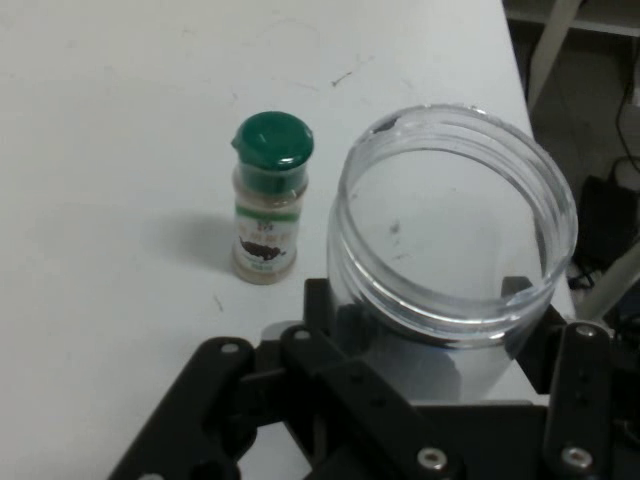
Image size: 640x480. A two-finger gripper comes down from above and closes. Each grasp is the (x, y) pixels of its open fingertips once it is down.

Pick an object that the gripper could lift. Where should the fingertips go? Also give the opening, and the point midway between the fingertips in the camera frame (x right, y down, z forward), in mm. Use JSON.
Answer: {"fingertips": [[210, 177], [331, 183]], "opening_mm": 60, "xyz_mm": [-24, -29, 299]}

